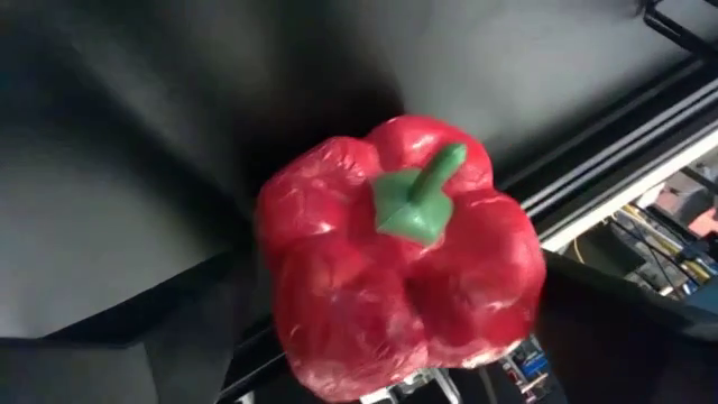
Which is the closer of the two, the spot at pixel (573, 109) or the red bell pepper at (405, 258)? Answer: red bell pepper at (405, 258)
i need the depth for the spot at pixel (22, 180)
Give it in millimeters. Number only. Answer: 84
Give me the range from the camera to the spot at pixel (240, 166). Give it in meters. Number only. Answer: 0.111
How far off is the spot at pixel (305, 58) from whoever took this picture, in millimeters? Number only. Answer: 98
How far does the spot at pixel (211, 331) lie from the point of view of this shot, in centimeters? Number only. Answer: 7.8
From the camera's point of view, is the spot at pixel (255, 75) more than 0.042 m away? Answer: Yes.
